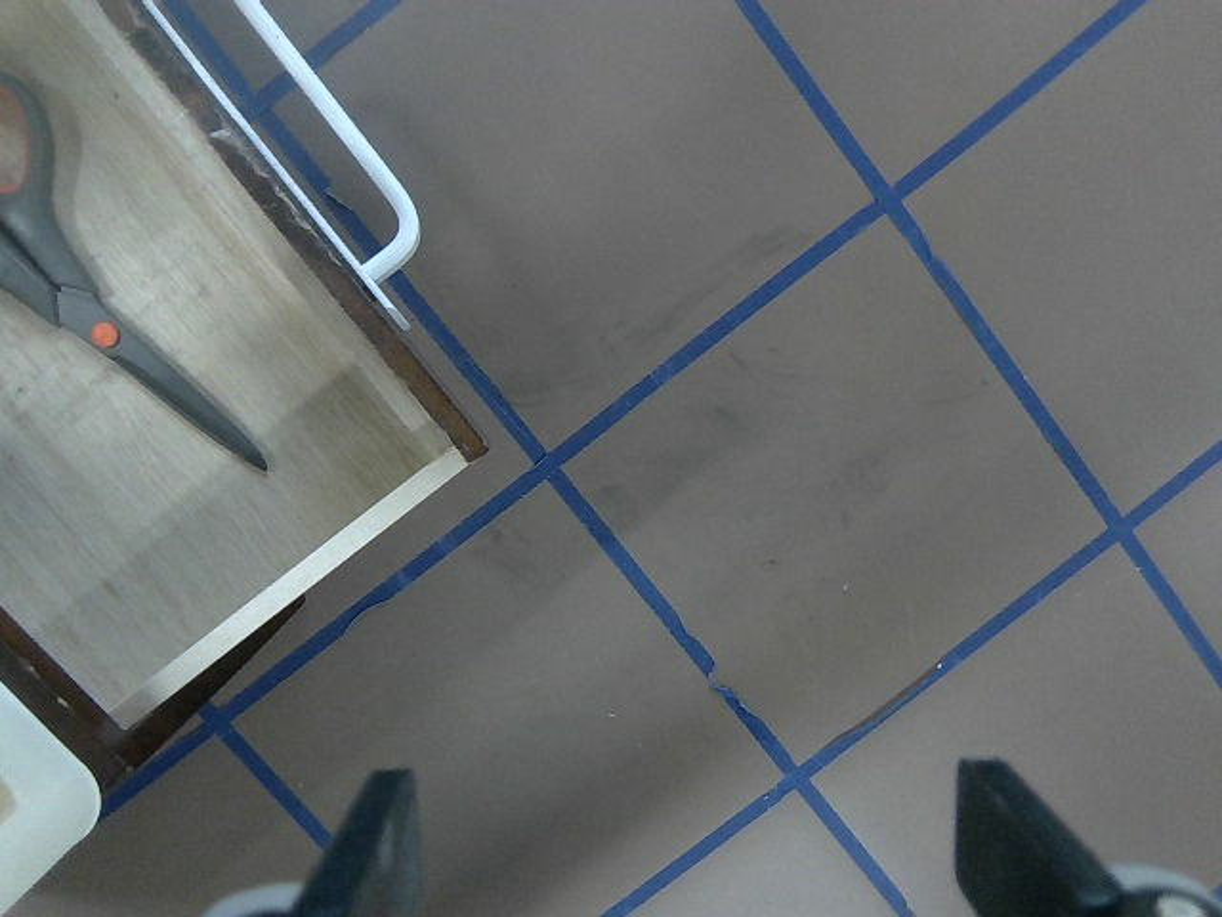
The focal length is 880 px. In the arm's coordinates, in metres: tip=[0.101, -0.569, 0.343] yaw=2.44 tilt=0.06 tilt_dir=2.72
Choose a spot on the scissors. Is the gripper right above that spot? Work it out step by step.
Scissors: at (44, 276)
Going straight down, the gripper lands at: (604, 516)
Offset right in the image ≈ -0.223 m
Offset up in the image ≈ 0.120 m
Image right, in the arm's axes = (cos(yaw), sin(yaw)) = (cos(2.44), sin(2.44)) = (-0.764, 0.645)
Image up, in the arm's axes = (-sin(yaw), cos(yaw)) = (-0.645, -0.764)
Move = offset right * image right + offset up * image up = -0.223 * (-0.764, 0.645) + 0.120 * (-0.645, -0.764) = (0.093, -0.236) m
Target = tip + move = (0.101, -0.569) + (0.093, -0.236) = (0.194, -0.805) m
Length of the move = sqrt(0.093^2 + (-0.236)^2) = 0.254 m
Lined up (within 0.02 m)? 0.254 >= 0.02, so no
